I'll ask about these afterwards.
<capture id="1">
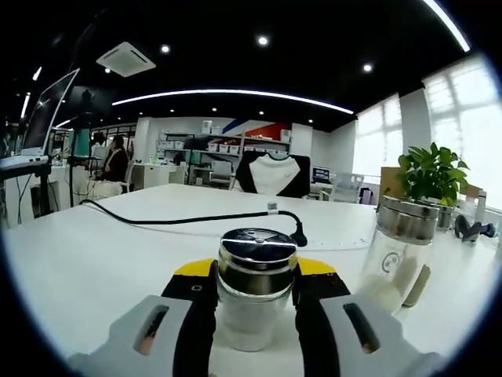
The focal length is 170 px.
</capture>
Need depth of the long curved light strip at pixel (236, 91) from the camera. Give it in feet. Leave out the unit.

10.8

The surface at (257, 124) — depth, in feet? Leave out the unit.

16.4

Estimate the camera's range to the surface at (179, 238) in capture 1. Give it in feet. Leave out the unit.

0.8

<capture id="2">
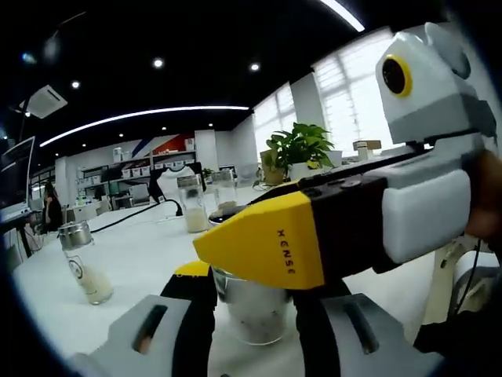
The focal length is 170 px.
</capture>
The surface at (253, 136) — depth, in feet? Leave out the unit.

14.6

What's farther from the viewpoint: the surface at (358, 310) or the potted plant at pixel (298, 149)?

potted plant at pixel (298, 149)

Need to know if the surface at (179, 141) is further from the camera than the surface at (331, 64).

Yes.

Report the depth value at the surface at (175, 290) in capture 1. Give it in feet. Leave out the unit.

0.2

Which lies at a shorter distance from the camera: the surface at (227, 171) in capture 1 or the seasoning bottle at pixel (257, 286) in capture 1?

seasoning bottle at pixel (257, 286) in capture 1

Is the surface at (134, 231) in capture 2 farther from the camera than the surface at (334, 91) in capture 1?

No.

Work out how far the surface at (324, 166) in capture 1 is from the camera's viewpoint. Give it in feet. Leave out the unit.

16.2

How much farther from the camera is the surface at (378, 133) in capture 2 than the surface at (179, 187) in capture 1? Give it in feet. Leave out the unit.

2.9

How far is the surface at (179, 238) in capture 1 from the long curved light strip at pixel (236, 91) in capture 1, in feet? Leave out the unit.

12.5

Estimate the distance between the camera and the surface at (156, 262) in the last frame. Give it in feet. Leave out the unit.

0.6

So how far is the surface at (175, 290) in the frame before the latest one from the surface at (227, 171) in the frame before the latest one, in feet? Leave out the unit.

14.3

